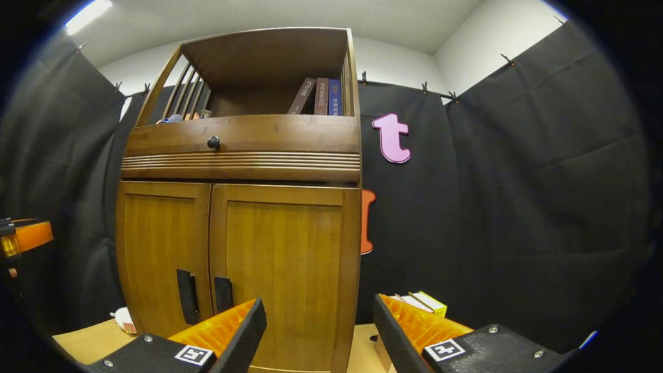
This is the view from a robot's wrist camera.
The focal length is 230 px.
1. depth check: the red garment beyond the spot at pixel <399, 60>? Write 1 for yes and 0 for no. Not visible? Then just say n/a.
n/a
2. Measure the straight-line distance from the spot at pixel <243, 273> to the dark knob at <213, 143>. Give it in cm. Not visible? Then just say n/a.
about 28.1 cm
3. Compare the depth of the spot at pixel <303, 110> and the spot at pixel <291, 224>. Which is farther?
the spot at pixel <303, 110>
